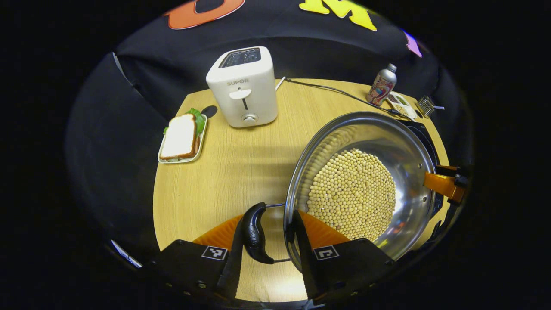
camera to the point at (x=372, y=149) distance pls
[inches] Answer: 7.4 inches.
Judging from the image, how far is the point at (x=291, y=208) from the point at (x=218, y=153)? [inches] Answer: 7.6 inches.
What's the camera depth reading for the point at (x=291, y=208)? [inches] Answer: 4.7 inches.
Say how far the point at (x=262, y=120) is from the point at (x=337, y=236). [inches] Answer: 9.4 inches.
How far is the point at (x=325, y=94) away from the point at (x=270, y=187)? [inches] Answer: 11.8 inches.
